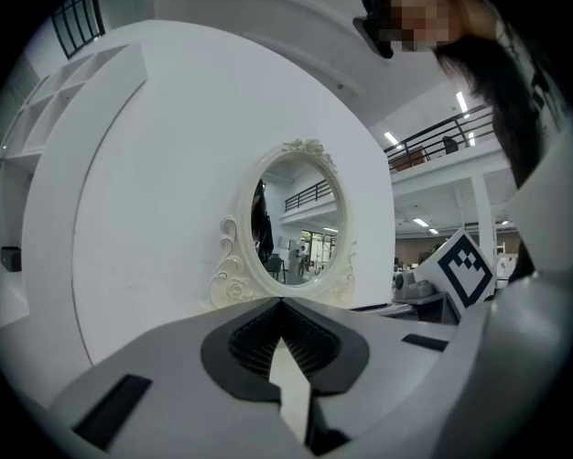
[request] Distance from camera to the point at x=197, y=297: does it exceed 20 cm? Reply YES or NO.
[reply] YES.
[request] Distance from camera to the point at x=370, y=221: does it exceed 140 cm? Reply YES or NO.
[reply] NO.
[request] Distance from camera to the point at x=310, y=141: does it exceed 80 cm? Reply YES or NO.
[reply] NO.
[request] Distance from camera to the point at x=237, y=196: does it exceed 20 cm? Reply YES or NO.
[reply] YES.
[request] Distance from camera to the point at x=171, y=149: does it exceed 90 cm? Reply YES or NO.
[reply] NO.
[request] Distance from camera to the point at x=254, y=200: does it exceed 100 cm? Reply YES or NO.
[reply] NO.
[request] What is the Euclidean distance between the point at x=370, y=221 and the point at x=197, y=297 in centimetres? No need to be exact.
[reply] 96
[request] Find the distance between the point at x=305, y=170 and the camera. Use centimetres. No need to be exact.
[reply] 62
